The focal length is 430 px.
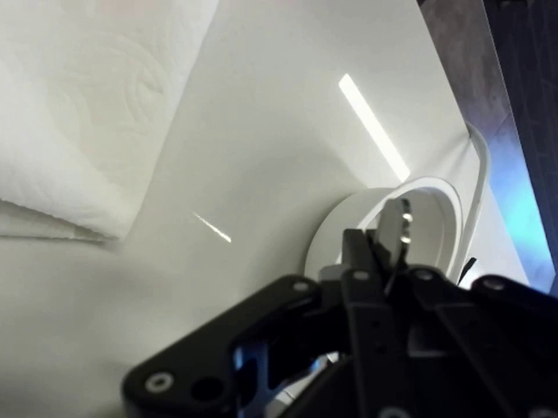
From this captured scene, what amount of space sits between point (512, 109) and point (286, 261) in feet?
8.261

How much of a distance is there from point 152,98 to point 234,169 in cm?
7.3

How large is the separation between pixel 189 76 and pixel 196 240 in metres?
0.095

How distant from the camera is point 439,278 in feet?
0.414

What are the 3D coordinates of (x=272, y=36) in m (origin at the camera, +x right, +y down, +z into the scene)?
(-0.004, -0.096, 0.239)

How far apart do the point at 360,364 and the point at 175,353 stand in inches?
1.58

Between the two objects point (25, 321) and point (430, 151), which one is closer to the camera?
point (25, 321)

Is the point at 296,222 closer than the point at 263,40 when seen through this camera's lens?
No

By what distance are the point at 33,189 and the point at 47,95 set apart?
3.7cm

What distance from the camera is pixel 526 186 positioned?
288.9cm

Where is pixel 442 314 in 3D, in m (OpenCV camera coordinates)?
(0.039, 0.025, 0.100)

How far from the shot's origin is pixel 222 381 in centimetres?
8.7

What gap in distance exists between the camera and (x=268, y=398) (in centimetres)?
10.9

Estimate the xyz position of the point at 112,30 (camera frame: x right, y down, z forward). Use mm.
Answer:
(-68, -73, 176)

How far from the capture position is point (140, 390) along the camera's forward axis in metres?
0.083

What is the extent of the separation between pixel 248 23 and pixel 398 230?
5.90 inches

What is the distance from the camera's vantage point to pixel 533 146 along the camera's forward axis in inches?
104.90

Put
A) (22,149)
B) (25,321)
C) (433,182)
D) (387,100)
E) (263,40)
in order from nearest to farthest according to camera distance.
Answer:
(22,149)
(25,321)
(263,40)
(433,182)
(387,100)

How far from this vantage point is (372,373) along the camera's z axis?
0.258ft

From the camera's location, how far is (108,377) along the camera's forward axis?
25.2 cm

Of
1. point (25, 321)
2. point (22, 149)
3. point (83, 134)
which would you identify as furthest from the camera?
point (25, 321)

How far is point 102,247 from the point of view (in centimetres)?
22.2
